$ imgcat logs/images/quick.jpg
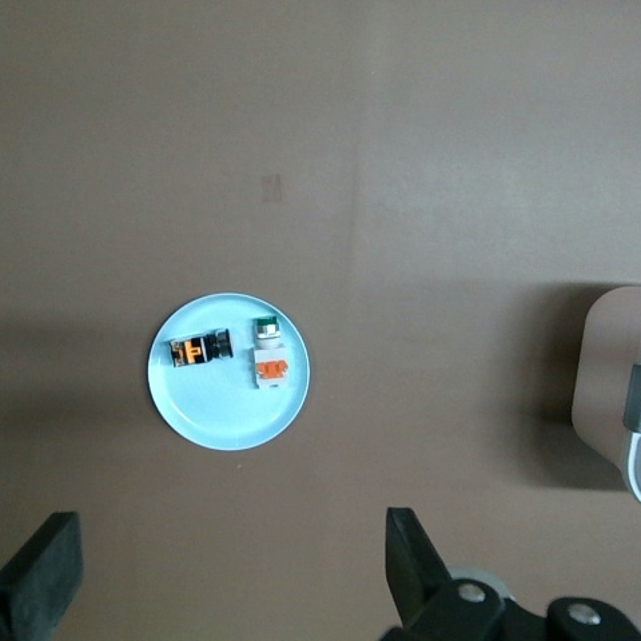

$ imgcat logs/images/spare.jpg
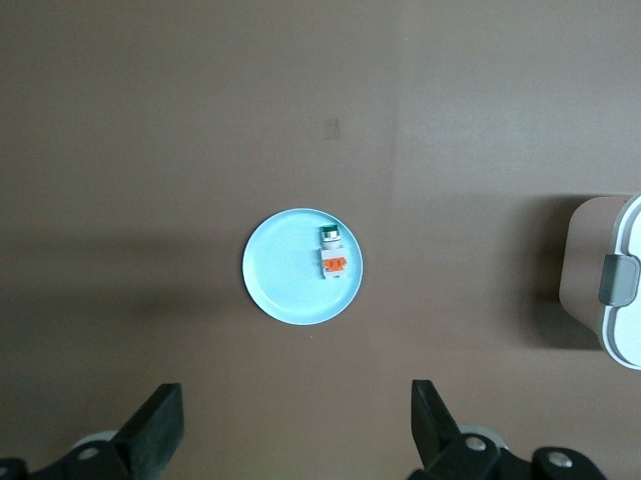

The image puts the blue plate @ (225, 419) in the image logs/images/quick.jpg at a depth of 61.8 cm.
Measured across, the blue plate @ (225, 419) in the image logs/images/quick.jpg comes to 18.7 cm.
